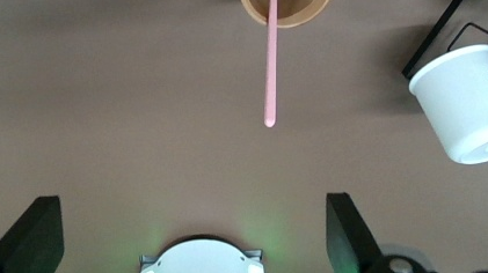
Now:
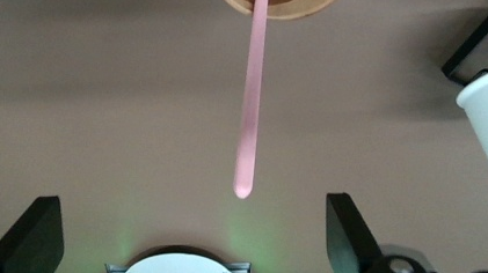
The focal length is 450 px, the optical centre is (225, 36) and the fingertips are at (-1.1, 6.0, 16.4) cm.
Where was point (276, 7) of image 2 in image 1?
[281, 20]
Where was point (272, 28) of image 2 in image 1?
[280, 34]
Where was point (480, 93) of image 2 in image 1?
[423, 78]
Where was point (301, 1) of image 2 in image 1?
[297, 16]
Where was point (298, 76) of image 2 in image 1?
[295, 81]
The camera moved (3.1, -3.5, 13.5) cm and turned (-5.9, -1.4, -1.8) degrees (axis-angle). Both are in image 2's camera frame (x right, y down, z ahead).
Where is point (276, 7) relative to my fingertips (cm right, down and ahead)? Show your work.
Same point in image 1: (281, 20)
Lens distortion: small
Without the rotation = (281, 20) rotated by (5.9, 1.4, 1.8) degrees = (294, -25)
Shift in y = -25 − 7 = -32 px
Pixels from centre = -25 − 36 = -61 px
Depth = (focal length × move down − pixels from centre × move ahead) / shift = (450 × (-3.5) − (-61) × 13.5) / (-32) = (-1575 − (-823.5)) / (-32) = -751.5 / (-32) = 23.5 cm
Right of the camera = (x − centre x) × depth / focal length = (276 − 225) × 23.5 / 450 = 2.7 cm
Down from the camera = (y − centre y) × depth / focal length = (7 − 36) × 23.5 / 450 = -1.5 cm
Offset = (right, down, depth) − fingertips = (2.7, -1.5, 23.5) − (-1.1, 6.0, 16.4) = (3.8, -7.5, 7.1) cm
Would closing now pinch that exact spot? no
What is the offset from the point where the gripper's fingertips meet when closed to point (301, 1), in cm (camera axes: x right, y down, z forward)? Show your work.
Same point in image 1: (297, 16)
Lens distortion: small
Without the rotation = (297, 16) rotated by (5.9, 1.4, 1.8) degrees = (310, -28)
Shift in y = -28 − 1 = -29 px
Pixels from centre = -28 − 36 = -64 px
Depth = (focal length × move down − pixels from centre × move ahead) / shift = (450 × (-3.5) − (-64) × 13.5) / (-29) = (-1575 − (-864)) / (-29) = -711 / (-29) = 24.5 cm
Right of the camera = (x − centre x) × depth / focal length = (301 − 225) × 24.5 / 450 = 4.1 cm
Down from the camera = (y − centre y) × depth / focal length = (1 − 36) × 24.5 / 450 = -1.9 cm
Offset = (right, down, depth) − fingertips = (4.1, -1.9, 24.5) − (-1.1, 6.0, 16.4) = (5.2, -7.9, 8.1) cm
Would closing now pinch that exact spot? no
